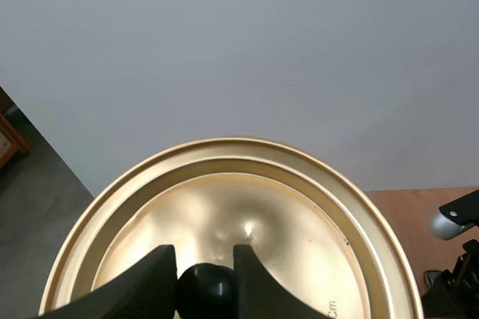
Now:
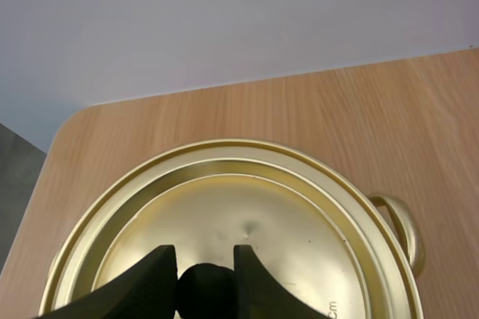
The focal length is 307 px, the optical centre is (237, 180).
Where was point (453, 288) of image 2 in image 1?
hidden
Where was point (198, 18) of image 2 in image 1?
hidden
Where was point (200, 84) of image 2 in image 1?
hidden
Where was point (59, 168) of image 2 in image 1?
hidden
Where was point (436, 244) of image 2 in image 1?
hidden
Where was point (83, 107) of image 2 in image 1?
hidden
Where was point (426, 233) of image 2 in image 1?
hidden
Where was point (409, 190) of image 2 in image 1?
hidden
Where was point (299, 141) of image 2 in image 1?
hidden
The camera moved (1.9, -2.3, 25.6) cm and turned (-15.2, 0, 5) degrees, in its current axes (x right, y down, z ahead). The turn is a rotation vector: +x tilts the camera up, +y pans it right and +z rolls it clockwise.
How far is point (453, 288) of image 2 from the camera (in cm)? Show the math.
In image 1: hidden, so can't triangulate
Estimated depth ≈ 20.9 cm
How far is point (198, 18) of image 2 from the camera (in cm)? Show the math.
In image 1: hidden, so can't triangulate
Estimated depth ≈ 28.2 cm
